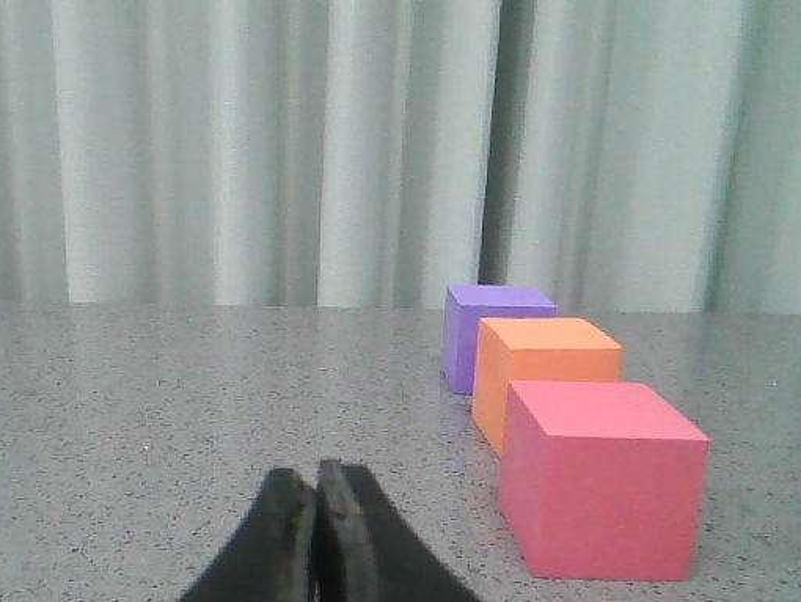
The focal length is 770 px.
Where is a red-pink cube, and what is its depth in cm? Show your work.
Location: (603, 464)
Edge pixels: (502, 477), (703, 483)
Span in pixels = √((703 − 502)² + (483 − 477)²) = 201 px
True span ≈ 8.2 cm
Distance from the camera = focal length × true span ÷ span in pixels = 770 × 8.2 ÷ 201 = 31.4 cm
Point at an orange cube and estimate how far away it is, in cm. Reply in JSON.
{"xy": [534, 346], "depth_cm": 39.4}
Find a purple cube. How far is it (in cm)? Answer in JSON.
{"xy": [471, 302], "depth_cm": 49.1}
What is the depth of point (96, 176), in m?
0.688
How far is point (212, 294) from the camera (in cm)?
73.2
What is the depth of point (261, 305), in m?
0.728
